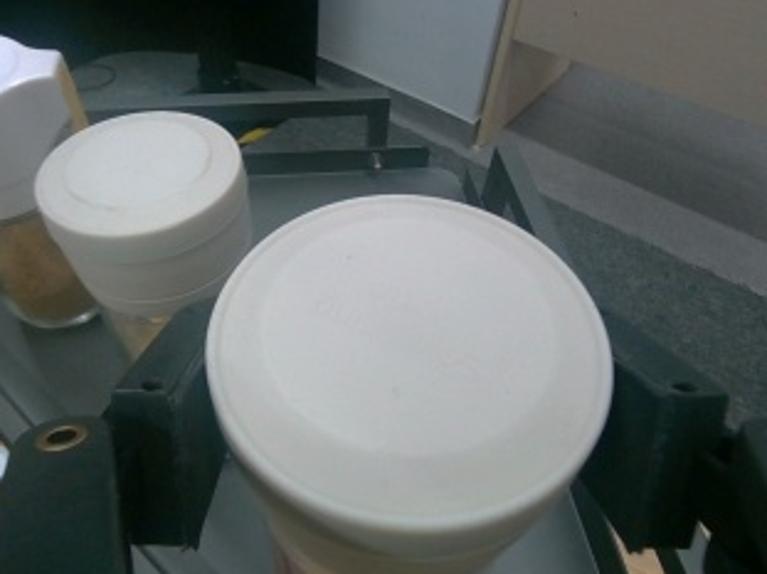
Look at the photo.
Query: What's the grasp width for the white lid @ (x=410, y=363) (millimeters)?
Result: around 52 mm
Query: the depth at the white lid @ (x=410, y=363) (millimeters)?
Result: around 69 mm
